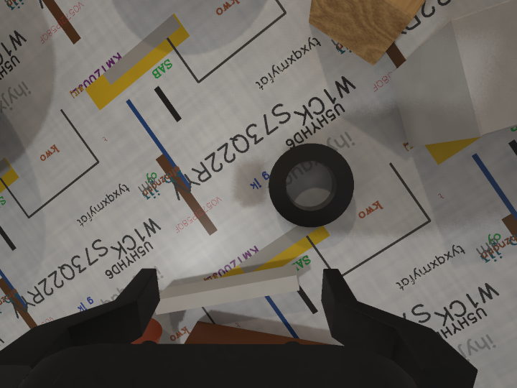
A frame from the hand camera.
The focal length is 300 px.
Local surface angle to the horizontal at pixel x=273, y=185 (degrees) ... 0
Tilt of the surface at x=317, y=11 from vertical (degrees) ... 0
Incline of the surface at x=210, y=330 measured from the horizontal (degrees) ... 90
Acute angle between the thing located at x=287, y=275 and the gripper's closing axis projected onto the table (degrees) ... 12
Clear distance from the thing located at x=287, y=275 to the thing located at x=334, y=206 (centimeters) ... 3.2
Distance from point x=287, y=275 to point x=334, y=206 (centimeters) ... 5.5
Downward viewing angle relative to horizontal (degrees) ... 82
